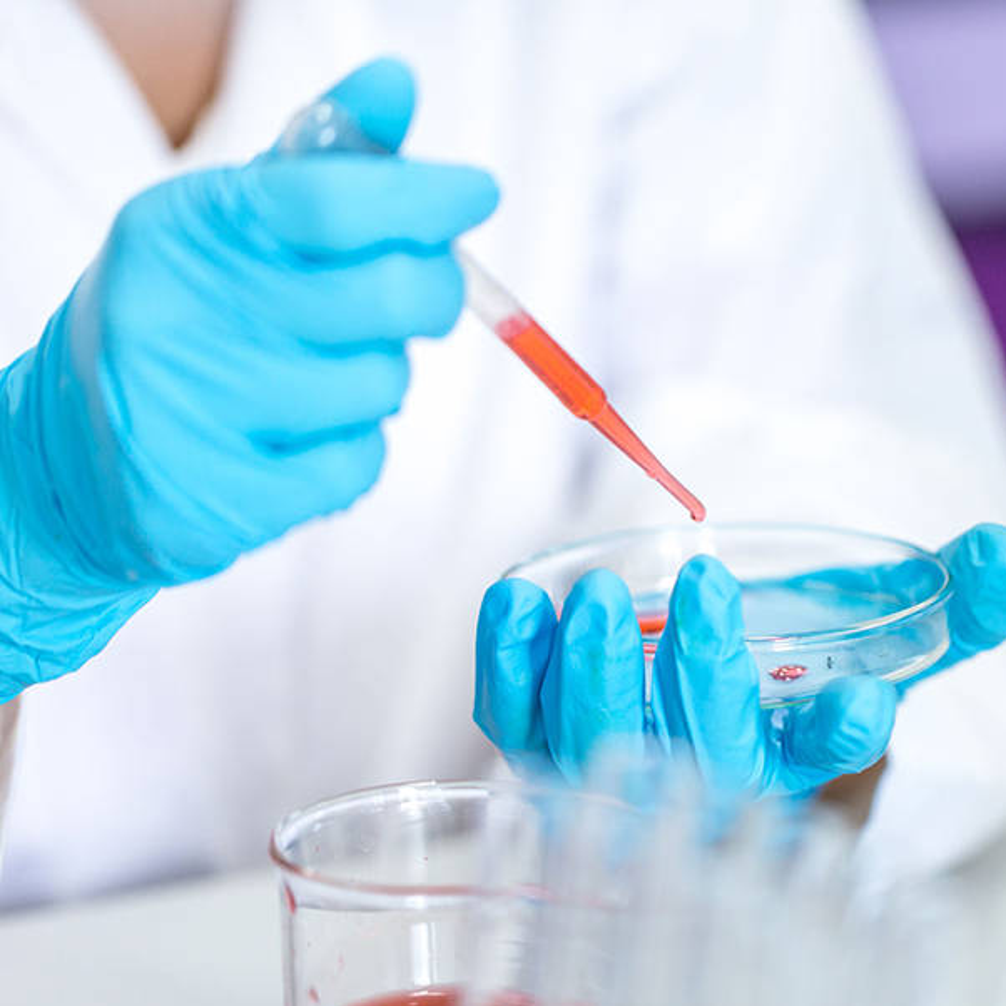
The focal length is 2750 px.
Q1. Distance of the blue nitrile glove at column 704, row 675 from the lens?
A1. 548 millimetres

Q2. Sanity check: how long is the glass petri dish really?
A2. 99 millimetres

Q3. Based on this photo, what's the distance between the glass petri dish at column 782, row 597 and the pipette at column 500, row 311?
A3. 102 millimetres

